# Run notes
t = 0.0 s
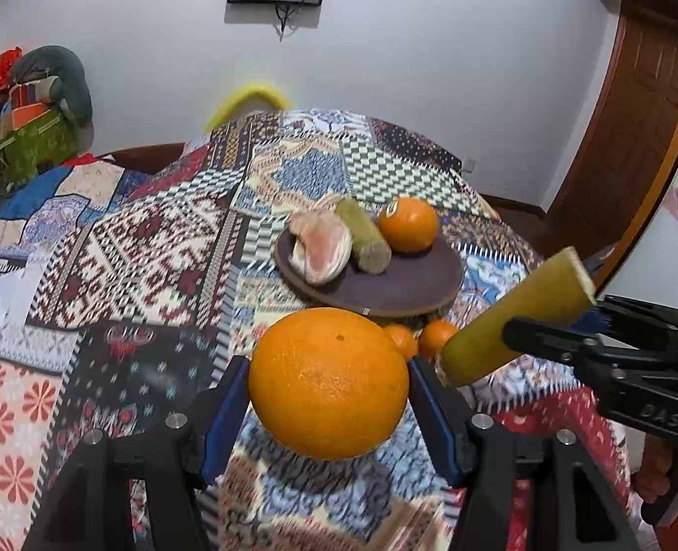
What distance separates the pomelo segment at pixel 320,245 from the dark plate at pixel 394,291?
Approx. 3.2 in
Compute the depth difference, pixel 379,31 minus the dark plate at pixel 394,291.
Approx. 30.6 in
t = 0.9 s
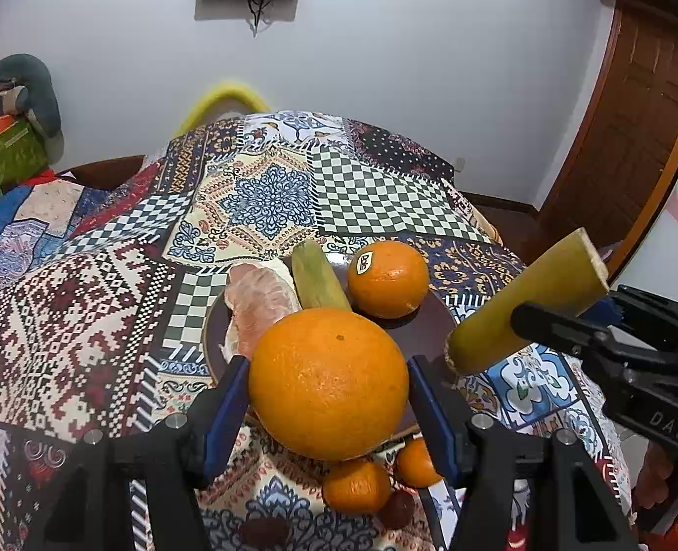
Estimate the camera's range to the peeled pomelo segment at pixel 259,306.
Approx. 7.6 in
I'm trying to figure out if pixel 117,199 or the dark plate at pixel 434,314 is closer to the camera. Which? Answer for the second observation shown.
The dark plate at pixel 434,314
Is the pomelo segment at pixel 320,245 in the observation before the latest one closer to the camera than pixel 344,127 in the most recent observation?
Yes
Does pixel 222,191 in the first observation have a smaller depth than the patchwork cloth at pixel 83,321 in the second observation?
No
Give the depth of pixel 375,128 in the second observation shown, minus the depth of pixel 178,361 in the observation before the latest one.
15.4 in
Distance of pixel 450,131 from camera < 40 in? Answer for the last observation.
No
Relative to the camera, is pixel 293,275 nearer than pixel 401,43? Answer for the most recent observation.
Yes
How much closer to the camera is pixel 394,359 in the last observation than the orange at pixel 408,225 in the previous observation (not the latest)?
8.1 in
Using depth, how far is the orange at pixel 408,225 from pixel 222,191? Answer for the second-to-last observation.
Approx. 9.4 in
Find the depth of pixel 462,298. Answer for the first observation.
Approx. 11.7 in
